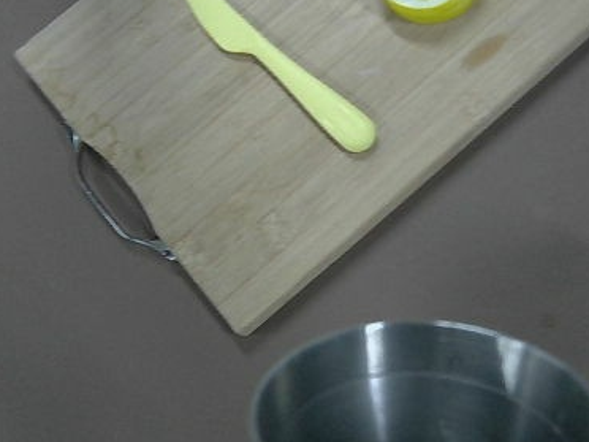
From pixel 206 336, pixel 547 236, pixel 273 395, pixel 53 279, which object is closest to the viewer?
pixel 273 395

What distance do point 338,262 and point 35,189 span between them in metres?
0.200

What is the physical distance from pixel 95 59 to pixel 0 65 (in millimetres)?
79

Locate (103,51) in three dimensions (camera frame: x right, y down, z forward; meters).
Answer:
(-0.120, -0.107, 0.472)

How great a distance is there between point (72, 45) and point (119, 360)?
0.201m

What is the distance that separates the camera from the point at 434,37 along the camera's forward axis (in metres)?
0.428

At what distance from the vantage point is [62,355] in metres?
0.445

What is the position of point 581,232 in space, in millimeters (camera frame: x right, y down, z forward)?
(159, 6, 399)

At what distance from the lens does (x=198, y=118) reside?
0.446 meters

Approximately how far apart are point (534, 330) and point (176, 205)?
0.703 feet

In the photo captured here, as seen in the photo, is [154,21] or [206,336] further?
[154,21]

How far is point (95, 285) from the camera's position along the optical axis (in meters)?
0.451

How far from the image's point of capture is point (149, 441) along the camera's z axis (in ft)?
1.382

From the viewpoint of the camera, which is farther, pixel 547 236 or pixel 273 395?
pixel 547 236

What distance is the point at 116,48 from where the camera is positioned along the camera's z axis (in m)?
0.470

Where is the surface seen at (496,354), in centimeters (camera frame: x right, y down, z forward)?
(6.6, 4.4, 23.9)

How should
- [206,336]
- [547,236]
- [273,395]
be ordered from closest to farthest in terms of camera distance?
[273,395] < [547,236] < [206,336]

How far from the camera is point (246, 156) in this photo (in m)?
0.434

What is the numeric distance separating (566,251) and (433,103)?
0.112 metres

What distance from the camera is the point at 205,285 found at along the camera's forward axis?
41.9cm

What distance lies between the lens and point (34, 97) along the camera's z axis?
494 millimetres

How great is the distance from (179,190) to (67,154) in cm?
9.0

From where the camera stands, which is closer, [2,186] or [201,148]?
[201,148]
